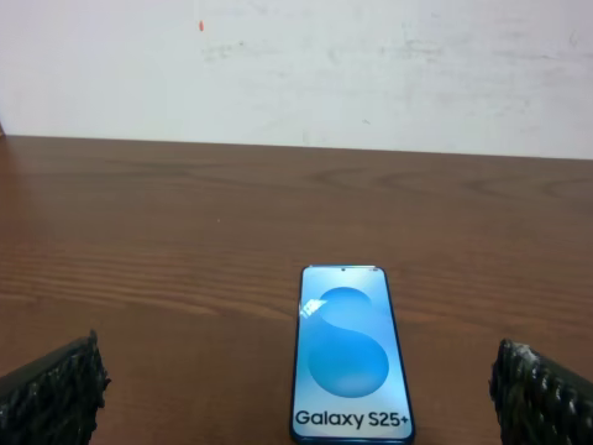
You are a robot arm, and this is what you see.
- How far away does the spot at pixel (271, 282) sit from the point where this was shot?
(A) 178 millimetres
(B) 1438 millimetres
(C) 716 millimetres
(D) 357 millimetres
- (D) 357 millimetres
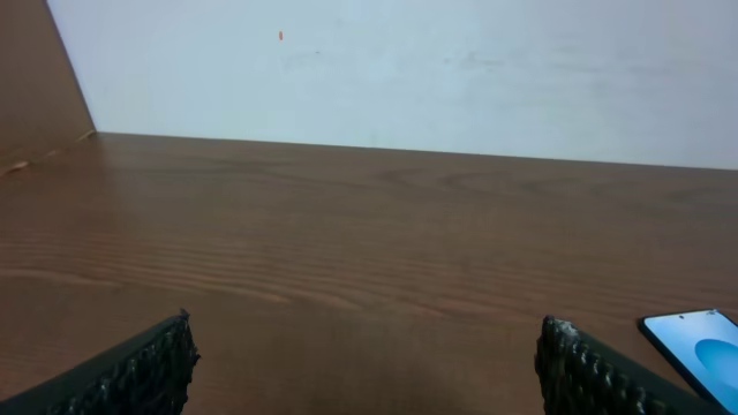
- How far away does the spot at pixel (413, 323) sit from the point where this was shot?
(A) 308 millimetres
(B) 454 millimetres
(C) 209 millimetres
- (A) 308 millimetres
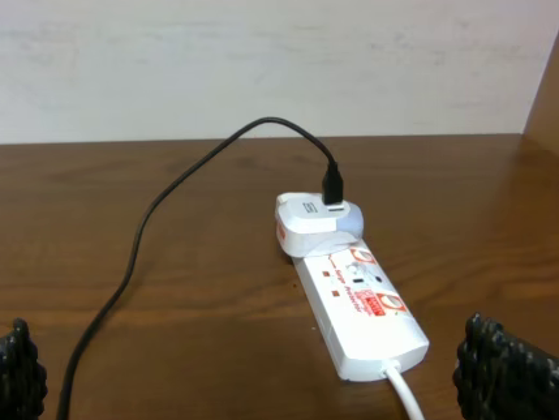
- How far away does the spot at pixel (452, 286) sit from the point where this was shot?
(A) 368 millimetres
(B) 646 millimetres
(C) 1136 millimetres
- (A) 368 millimetres
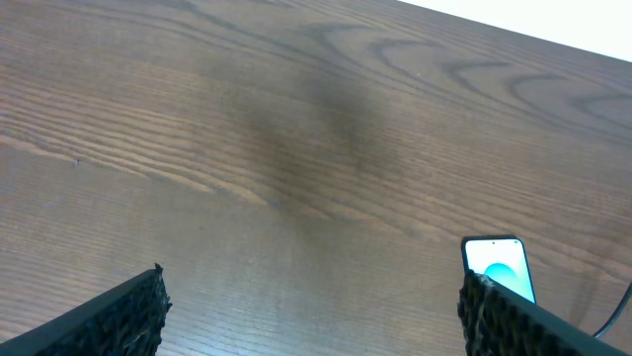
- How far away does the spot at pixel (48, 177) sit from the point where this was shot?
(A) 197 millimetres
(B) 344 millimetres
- (B) 344 millimetres
